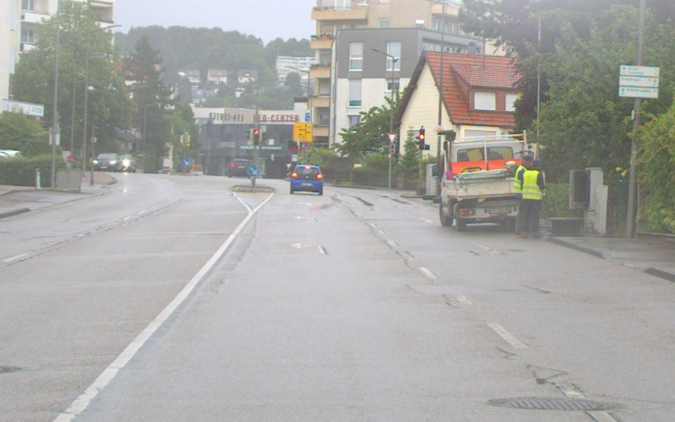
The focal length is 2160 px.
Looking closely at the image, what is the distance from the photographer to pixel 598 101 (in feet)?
165

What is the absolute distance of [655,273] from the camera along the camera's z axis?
101 ft

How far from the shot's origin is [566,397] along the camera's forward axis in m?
15.0

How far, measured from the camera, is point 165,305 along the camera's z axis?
23240 mm

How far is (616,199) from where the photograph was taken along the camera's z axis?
161ft

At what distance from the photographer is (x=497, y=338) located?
1950 centimetres

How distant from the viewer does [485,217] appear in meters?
50.9

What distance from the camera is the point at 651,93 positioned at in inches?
1747

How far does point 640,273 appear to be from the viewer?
31.0 meters

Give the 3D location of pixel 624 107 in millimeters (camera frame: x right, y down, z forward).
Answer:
(6617, -2361, 49763)
